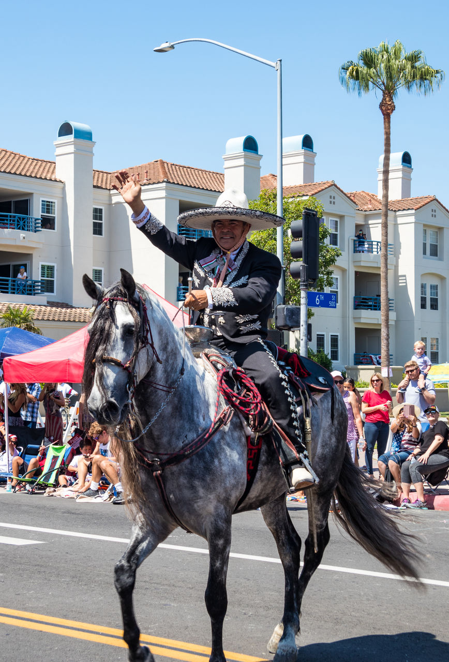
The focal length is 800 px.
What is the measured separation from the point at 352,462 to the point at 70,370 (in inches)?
344

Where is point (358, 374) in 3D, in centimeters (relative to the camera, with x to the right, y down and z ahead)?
(819, 267, 4909)

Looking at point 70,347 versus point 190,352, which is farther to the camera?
point 70,347

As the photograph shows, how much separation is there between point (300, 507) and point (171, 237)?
822 centimetres

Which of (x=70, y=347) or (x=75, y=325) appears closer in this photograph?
(x=70, y=347)

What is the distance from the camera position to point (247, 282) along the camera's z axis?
17.2 feet

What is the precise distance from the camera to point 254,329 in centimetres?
534

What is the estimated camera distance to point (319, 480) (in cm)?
598

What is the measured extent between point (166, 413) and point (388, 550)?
7.62ft

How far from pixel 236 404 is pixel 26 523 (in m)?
6.78

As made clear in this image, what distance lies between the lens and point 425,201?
53.6m

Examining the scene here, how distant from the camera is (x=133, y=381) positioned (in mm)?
4219

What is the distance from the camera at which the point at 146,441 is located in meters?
4.56

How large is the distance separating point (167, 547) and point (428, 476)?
17.4 feet

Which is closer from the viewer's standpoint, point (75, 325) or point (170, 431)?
point (170, 431)

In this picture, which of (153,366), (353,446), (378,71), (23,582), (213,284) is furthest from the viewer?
(378,71)

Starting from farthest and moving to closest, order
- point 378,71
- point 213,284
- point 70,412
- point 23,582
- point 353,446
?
1. point 378,71
2. point 70,412
3. point 353,446
4. point 23,582
5. point 213,284

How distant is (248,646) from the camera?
207 inches

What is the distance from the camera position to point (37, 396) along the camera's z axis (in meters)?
20.3

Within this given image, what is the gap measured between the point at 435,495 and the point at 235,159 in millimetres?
33763

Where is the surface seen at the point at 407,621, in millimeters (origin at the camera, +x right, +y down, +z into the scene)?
(1337, 2128, 5883)

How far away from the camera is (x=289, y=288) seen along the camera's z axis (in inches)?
1507

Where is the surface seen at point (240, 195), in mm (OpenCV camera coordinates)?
(110, -943, 5609)
